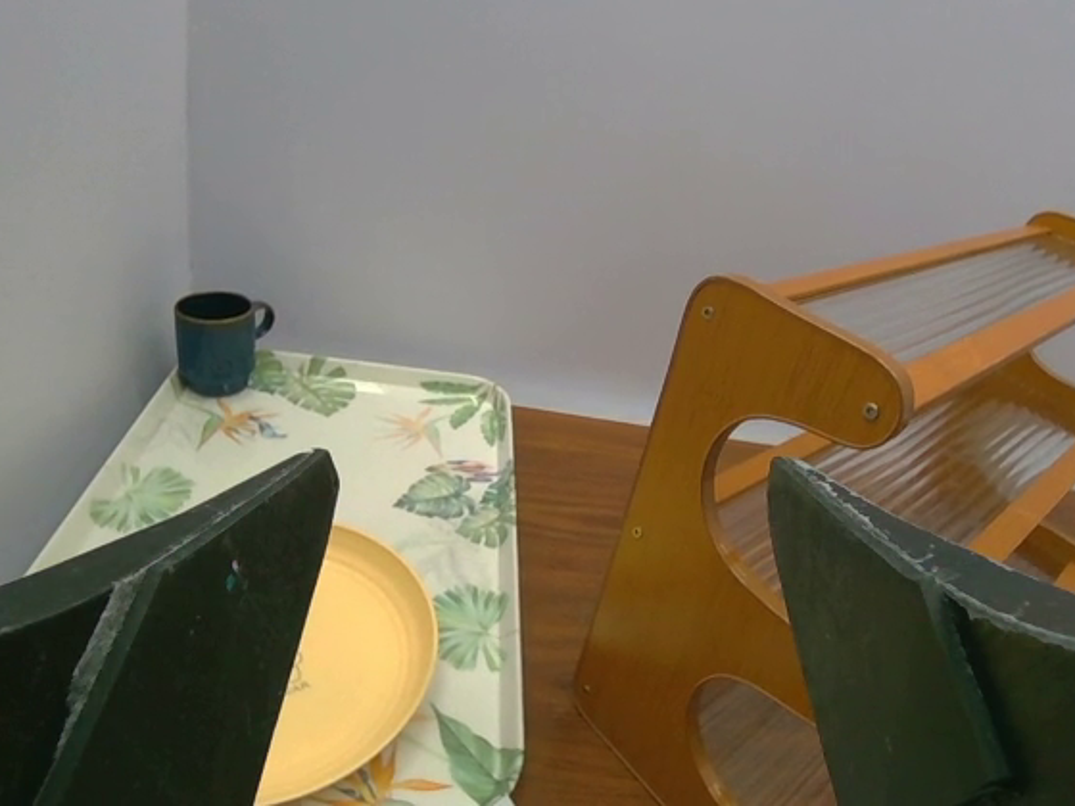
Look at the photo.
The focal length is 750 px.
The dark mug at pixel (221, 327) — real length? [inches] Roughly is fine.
It's about 4 inches long.

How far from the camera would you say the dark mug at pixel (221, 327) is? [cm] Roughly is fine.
It's 63 centimetres away.

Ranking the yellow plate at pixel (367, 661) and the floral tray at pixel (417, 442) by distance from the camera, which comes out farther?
The floral tray is the farther one.

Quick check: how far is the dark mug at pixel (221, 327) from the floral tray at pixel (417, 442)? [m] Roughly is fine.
It comes to 0.19 metres.

